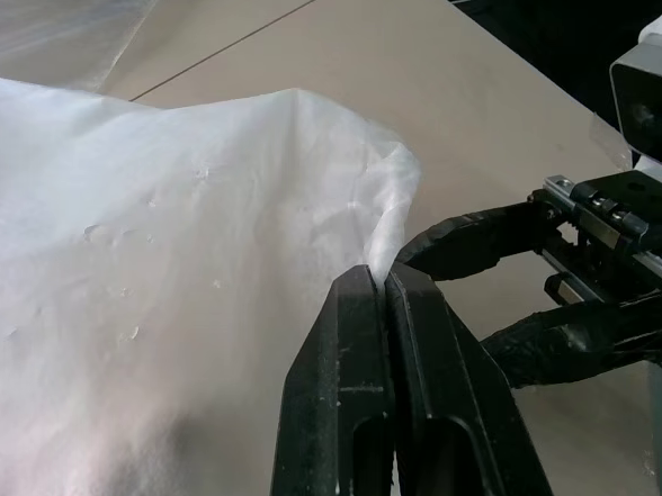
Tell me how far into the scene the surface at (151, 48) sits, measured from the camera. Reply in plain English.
The distance from the camera to the surface at (151, 48) is 291 millimetres.
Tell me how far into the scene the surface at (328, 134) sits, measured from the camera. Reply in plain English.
The distance from the camera to the surface at (328, 134) is 148 millimetres.
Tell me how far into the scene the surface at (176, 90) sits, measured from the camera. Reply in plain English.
The distance from the camera to the surface at (176, 90) is 250 millimetres.
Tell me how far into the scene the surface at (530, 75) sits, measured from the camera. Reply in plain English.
The distance from the camera to the surface at (530, 75) is 520 millimetres.
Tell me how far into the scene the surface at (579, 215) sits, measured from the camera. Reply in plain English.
The distance from the camera to the surface at (579, 215) is 161 millimetres.
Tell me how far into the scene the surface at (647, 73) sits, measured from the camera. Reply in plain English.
The distance from the camera to the surface at (647, 73) is 131 millimetres.
